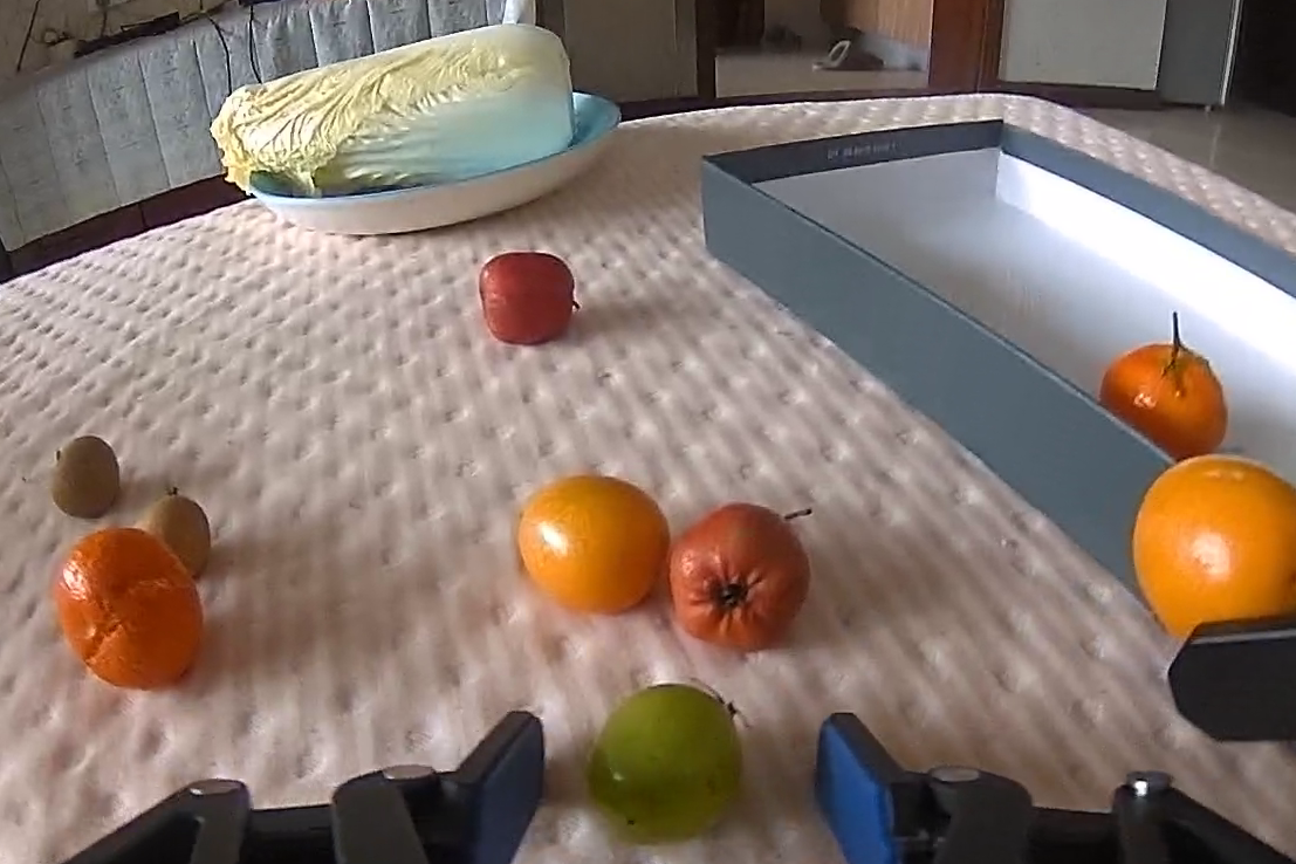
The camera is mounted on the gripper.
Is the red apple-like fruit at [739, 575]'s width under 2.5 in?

Yes.

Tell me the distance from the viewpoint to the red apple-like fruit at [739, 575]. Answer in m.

0.179 m.

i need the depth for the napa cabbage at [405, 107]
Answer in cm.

38.4 cm.

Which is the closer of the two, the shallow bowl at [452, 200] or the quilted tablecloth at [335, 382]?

The quilted tablecloth.

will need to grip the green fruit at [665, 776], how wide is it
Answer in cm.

2.7 cm.

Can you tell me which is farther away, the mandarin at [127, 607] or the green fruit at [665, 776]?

The mandarin.

